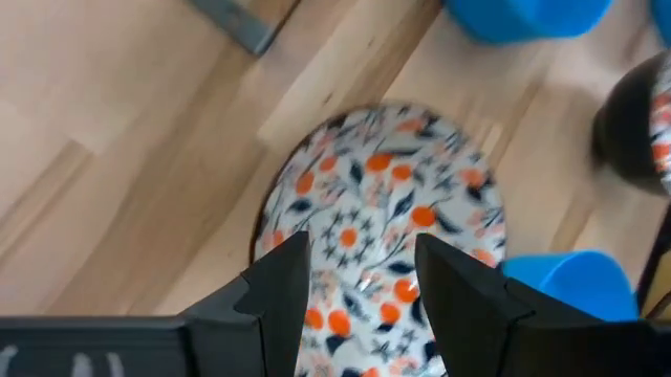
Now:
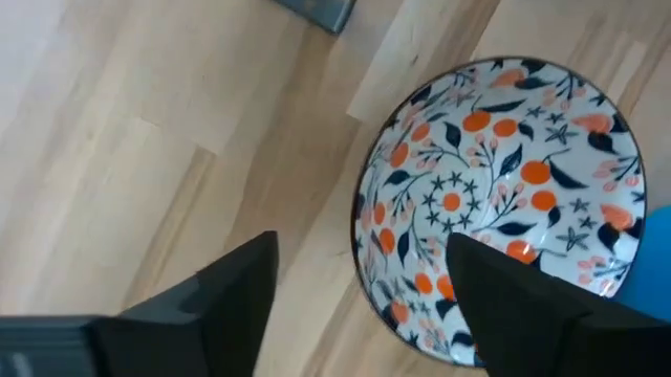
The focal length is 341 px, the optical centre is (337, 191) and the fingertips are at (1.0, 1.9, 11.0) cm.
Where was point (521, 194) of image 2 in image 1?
[410, 235]
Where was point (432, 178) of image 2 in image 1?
[332, 212]
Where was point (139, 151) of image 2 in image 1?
out of view
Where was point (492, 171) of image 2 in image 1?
[386, 211]
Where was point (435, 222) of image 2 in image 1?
[331, 256]
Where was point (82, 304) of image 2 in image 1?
out of view
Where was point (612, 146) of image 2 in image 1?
[484, 197]
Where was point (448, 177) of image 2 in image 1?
[347, 213]
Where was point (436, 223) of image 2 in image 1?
[332, 257]
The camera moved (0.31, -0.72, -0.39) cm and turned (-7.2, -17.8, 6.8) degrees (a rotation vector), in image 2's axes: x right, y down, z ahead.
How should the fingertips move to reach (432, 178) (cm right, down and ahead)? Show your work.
Match in image 1: (332, 212)
Lens distortion: small
Corrected for the turn = (332, 212) rotated by (7.2, 17.8, -6.8) degrees = (441, 163)
Disparity in y = 163 - 178 = -15 px
Pixels from centre = 163 - 191 = -28 px
Depth = (focal length · move down - pixels from centre · move ahead) / disparity = (341 · (-0.72) - (-28) · (-0.39)) / (-15) = (-245.52 - 10.92) / (-15) = -256.44 / (-15) = 17.1 cm
Right of the camera = (x - centre x) · depth / focal length = (432 - 337) · 17.1 / 341 = 4.8 cm
Down from the camera = (y - centre y) · depth / focal length = (178 - 191) · 17.1 / 341 = -0.7 cm
From the fingertips = (right, down, depth) - fingertips = (4.8, -0.7, 17.1) - (1.0, 1.9, 11.0) = (3.8, -2.6, 6.1) cm
Between the fingers? no
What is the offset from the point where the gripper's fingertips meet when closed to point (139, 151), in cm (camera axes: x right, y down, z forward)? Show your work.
Match in image 1: out of view, so can't triangulate
Depth ≈ 16.6 cm
Right of the camera = (x - centre x) · depth / focal length = (139 - 337) · 16.6 / 341 = -9.6 cm
Down from the camera = (y - centre y) · depth / focal length = (151 - 191) · 16.6 / 341 = -1.9 cm
From the fingertips = (right, down, depth) - fingertips = (-9.6, -1.9, 16.6) - (1.0, 1.9, 11.0) = (-10.6, -3.8, 5.6) cm
Between the fingers? no
